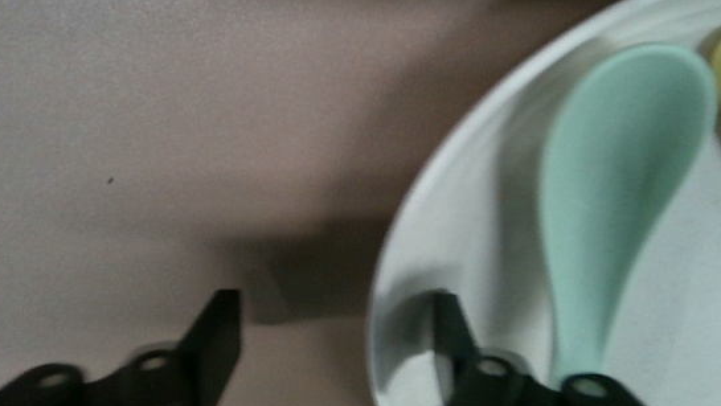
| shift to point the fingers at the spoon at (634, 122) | right by 3 in / up by 3 in |
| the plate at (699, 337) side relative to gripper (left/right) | right |
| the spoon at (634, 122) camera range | 5 in |
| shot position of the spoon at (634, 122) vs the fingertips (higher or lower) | higher |
